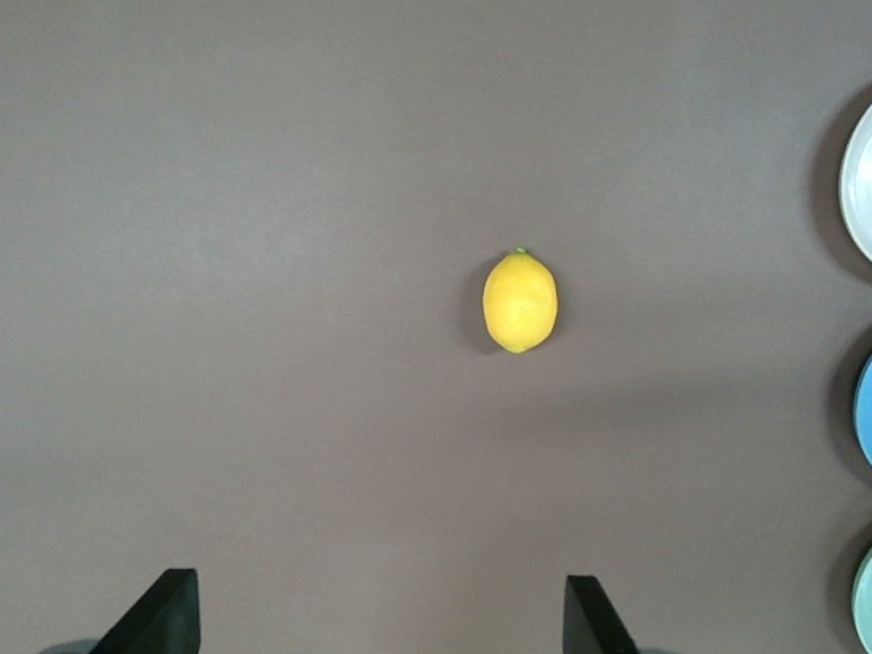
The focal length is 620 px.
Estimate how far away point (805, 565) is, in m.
0.626
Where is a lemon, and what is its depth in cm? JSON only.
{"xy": [521, 300], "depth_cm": 53.5}
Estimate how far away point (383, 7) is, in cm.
53.7
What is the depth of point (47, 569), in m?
0.642
